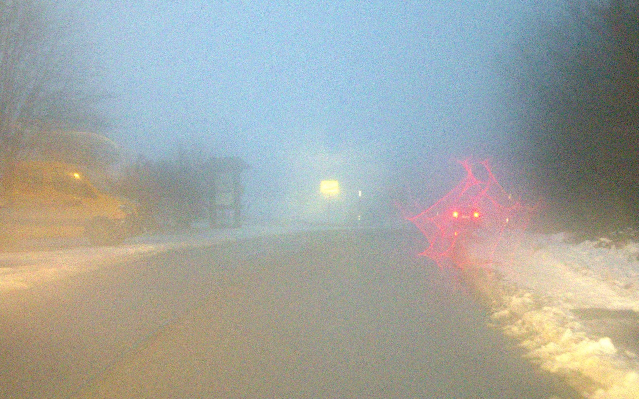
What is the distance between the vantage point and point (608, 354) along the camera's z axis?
9167 mm

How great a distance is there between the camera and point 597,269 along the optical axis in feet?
57.2

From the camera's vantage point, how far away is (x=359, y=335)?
11509 millimetres

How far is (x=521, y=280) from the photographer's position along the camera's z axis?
16963mm

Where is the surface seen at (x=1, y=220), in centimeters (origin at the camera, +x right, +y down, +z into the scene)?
(-551, 44, 1988)

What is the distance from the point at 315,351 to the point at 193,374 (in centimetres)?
145

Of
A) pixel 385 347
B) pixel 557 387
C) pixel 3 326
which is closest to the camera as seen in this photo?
pixel 557 387

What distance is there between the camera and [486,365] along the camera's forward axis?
9761 millimetres

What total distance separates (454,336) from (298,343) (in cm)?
179

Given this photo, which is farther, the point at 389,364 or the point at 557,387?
the point at 389,364

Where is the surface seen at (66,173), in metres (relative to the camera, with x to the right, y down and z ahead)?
(-6.55, -0.58, 29.70)

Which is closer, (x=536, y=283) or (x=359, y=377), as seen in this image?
(x=359, y=377)

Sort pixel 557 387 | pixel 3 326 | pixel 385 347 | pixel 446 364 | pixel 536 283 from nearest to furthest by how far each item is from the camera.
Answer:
pixel 557 387 < pixel 446 364 < pixel 385 347 < pixel 3 326 < pixel 536 283

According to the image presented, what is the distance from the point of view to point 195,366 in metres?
9.50

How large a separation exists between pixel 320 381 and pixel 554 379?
1.94 metres

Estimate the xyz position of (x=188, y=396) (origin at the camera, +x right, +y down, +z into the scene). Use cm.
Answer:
(-92, 143, 814)

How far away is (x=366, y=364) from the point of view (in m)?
9.54

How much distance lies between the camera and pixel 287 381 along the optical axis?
28.7 ft

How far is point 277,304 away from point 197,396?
6005 millimetres

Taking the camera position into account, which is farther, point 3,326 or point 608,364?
point 3,326

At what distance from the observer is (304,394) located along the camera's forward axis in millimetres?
8380

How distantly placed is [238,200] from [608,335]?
34.3 metres

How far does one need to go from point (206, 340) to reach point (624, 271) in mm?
8622
